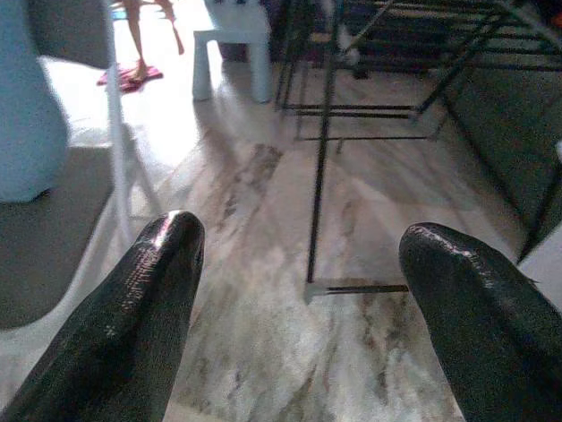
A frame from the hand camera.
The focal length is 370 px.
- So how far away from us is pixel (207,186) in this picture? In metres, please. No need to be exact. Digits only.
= 1.06
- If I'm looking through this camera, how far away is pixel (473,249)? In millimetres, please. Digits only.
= 77
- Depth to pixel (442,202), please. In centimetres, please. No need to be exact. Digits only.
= 111
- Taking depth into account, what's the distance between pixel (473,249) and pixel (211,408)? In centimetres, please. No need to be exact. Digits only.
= 74
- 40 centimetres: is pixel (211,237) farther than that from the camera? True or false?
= True
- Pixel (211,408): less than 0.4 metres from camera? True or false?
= False
